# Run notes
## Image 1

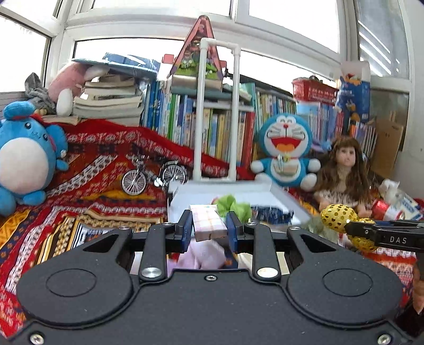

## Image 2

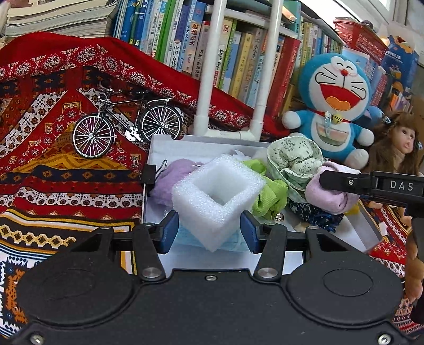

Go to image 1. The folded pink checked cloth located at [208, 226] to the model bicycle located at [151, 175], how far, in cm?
Best guess: 42.9 centimetres.
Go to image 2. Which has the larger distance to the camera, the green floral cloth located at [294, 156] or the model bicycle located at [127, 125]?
The model bicycle is farther.
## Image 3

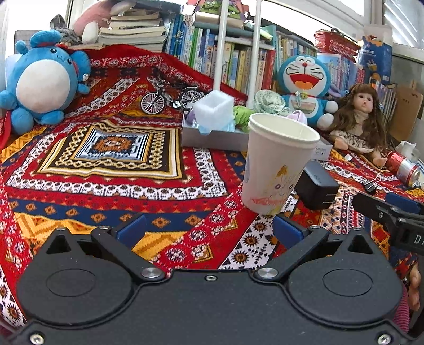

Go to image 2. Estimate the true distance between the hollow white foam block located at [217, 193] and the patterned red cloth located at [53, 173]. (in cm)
Just about 22.5 centimetres.
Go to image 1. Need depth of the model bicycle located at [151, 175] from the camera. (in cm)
Close to 53.1 centimetres.
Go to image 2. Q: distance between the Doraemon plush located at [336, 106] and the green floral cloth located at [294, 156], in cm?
About 22.3 centimetres, straight-line.
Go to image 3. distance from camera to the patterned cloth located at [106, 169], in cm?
23.8 centimetres, roughly.
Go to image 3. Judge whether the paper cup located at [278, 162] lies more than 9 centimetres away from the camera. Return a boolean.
True
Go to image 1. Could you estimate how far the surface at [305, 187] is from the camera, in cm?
It's roughly 54.6 centimetres from the lens.
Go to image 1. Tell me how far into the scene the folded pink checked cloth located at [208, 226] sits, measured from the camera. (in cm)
Roughly 13.5 centimetres.
